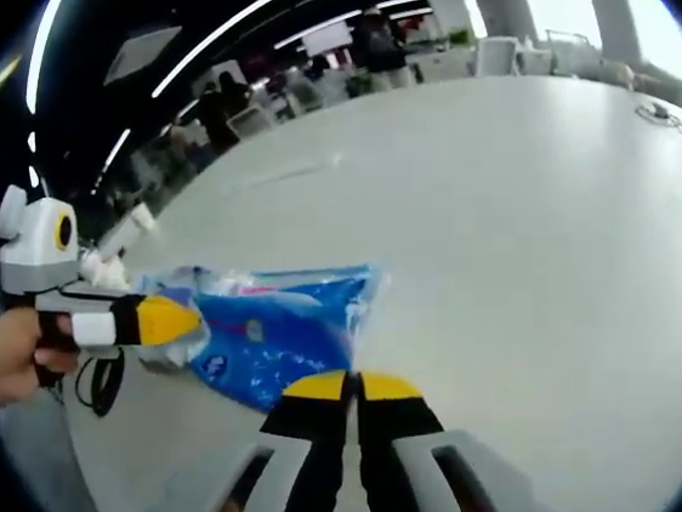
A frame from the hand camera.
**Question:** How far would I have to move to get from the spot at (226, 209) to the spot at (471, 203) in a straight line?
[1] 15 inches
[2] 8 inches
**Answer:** 1

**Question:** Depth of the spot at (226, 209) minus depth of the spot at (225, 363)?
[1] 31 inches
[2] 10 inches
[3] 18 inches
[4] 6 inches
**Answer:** 2

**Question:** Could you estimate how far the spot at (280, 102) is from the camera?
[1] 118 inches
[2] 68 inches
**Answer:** 1

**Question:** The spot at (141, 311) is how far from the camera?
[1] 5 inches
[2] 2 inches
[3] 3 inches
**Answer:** 1

